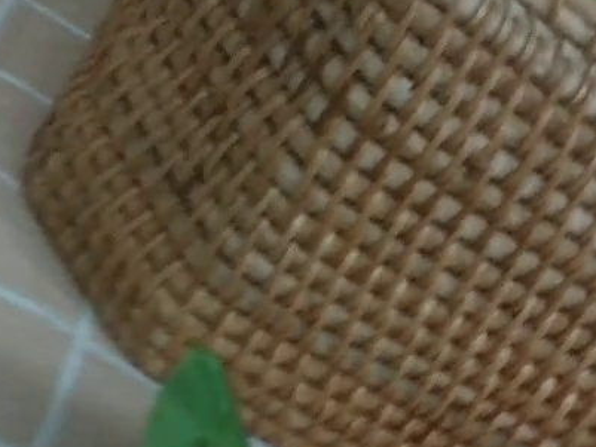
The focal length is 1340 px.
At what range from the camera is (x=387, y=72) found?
26.3 cm

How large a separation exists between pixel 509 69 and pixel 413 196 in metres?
0.03

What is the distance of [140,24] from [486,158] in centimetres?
9.5

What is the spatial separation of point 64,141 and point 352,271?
0.09m

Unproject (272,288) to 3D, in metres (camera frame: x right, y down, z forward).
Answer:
(-0.005, 0.014, 0.290)

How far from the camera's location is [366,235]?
0.28 metres

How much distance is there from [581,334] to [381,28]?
0.08 metres

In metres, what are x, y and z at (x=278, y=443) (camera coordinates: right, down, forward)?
(-0.005, 0.052, 0.315)

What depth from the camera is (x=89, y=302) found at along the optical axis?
12.51 inches

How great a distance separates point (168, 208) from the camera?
303 mm

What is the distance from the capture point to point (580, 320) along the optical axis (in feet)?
0.95

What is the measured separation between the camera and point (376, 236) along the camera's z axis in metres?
0.28

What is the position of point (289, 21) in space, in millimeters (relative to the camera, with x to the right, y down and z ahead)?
(-1, -41, 278)

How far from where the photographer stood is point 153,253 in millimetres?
305

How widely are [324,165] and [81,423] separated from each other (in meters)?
0.08

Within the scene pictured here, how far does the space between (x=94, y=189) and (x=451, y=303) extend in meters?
0.09

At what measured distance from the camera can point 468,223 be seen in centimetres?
27.7

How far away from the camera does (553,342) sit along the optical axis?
295 millimetres
